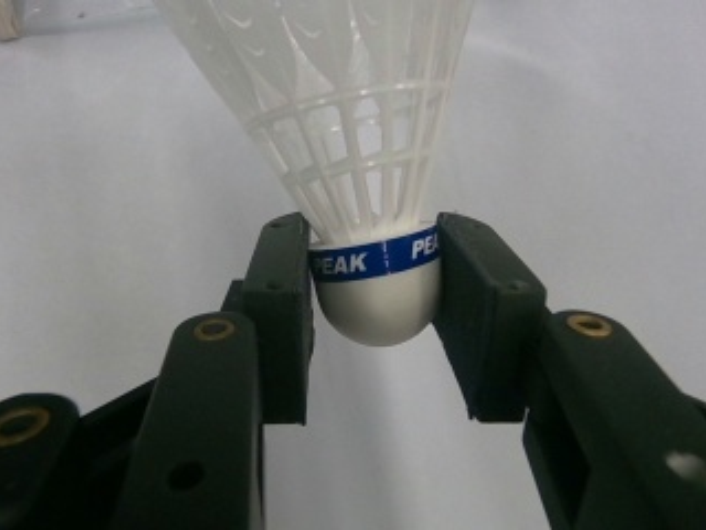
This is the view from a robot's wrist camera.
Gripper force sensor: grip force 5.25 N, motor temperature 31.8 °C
Q1. Between the white shuttlecock at (373,166) and the point at (23,124), how far is it? Measure in m.
A1. Approximately 0.165 meters.

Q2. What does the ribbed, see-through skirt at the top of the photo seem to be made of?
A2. It seems to be made of translucent plastic.

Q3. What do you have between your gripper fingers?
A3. My gripper is holding a white shuttlecock by its base.

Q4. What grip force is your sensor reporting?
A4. 5.25 N

Q5. Is the point at (605,49) further back in the scene than the white shuttlecock at (373,166)? Return a boolean.
A5. True

Q6. What depth does the camera see the point at (197,350) at? Measure in m.
A6. Roughly 0.069 meters.

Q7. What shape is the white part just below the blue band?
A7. It is a rounded dome, like half a ball.

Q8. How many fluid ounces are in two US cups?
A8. 16 fluid ounces

Q9. What's the depth to the point at (223,168)? Measure in m.
A9. That's 0.180 meters.

